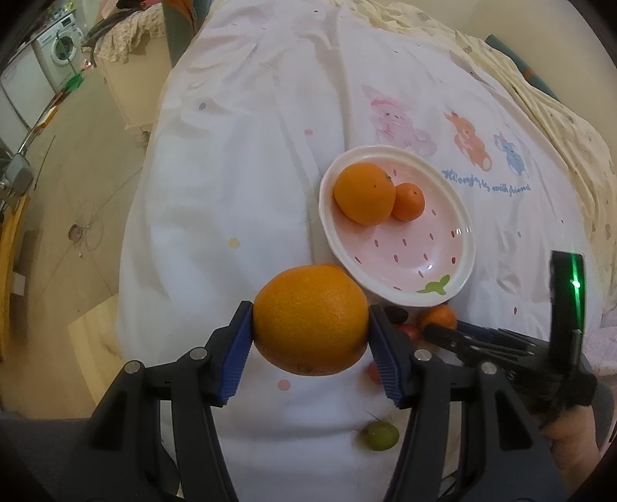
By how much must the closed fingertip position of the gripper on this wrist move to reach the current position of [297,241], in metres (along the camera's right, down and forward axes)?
(-0.011, -0.041, 0.089)

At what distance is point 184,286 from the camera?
0.574 ft

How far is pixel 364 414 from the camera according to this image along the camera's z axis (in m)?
0.17

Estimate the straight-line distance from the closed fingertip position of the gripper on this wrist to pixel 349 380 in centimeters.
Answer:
10.3

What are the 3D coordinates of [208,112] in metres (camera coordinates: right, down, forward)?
(-0.119, -0.158, 0.228)

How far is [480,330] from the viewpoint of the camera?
18.7cm

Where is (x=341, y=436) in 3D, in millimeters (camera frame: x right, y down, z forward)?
(27, 165, 159)

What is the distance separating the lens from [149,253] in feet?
0.60

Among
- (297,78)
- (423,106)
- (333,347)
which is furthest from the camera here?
(423,106)

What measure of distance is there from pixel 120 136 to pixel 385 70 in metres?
1.15

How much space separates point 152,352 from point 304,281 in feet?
0.52

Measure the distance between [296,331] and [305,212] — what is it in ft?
0.51

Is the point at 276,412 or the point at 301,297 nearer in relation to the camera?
the point at 301,297

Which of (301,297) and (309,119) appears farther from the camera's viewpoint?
(309,119)

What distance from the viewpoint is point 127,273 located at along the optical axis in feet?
0.65

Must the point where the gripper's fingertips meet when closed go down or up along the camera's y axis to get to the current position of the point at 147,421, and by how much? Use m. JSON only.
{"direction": "down", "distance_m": 0.019}

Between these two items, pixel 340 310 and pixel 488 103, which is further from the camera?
pixel 488 103

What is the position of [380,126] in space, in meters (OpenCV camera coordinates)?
(0.103, -0.179, 0.307)

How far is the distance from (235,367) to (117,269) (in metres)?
0.83

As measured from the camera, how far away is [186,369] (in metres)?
0.06

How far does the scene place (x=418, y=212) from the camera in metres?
0.24

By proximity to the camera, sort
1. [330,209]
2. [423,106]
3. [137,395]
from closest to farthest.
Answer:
[137,395] → [330,209] → [423,106]

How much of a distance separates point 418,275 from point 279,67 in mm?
371

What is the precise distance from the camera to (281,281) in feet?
0.35

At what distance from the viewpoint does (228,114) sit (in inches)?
9.13

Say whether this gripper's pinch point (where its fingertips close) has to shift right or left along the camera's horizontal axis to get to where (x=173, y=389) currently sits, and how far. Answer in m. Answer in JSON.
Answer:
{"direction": "left", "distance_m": 0.042}

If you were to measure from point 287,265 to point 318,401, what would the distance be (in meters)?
0.12
